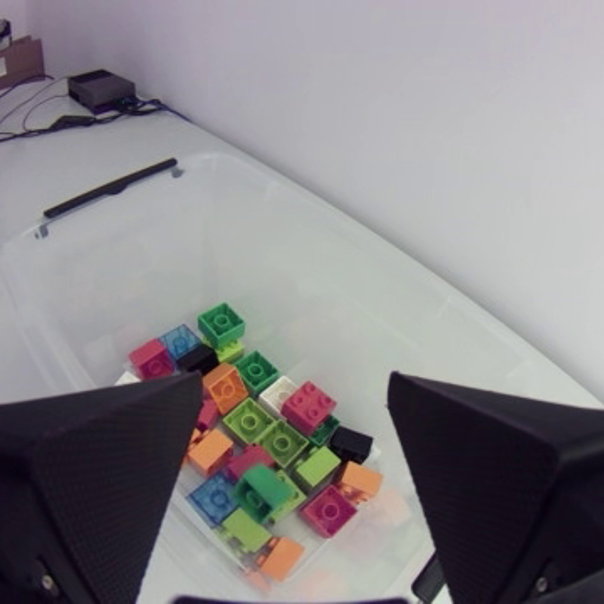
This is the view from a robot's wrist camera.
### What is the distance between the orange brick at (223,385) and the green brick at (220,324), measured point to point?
about 6.0 cm

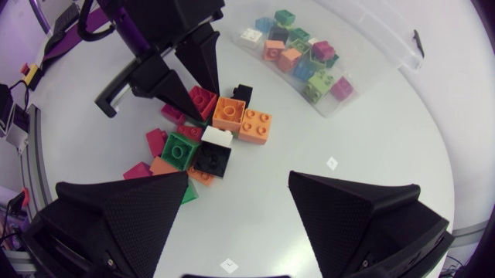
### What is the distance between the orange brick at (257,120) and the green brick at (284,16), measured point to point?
about 13.4 cm

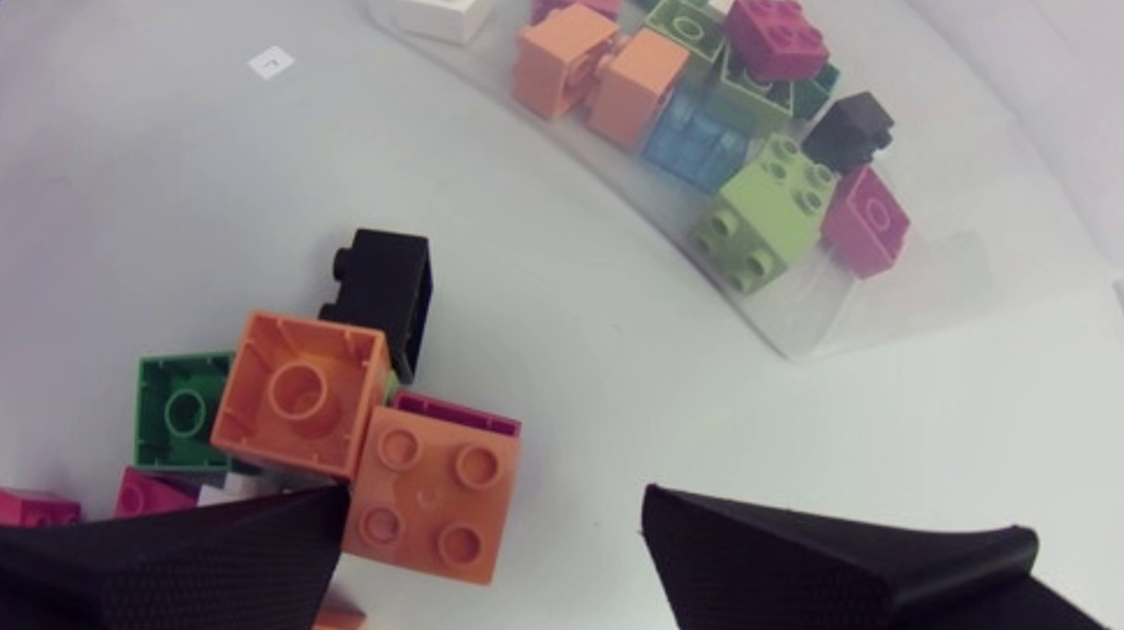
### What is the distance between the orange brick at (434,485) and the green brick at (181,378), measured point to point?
about 8.7 cm

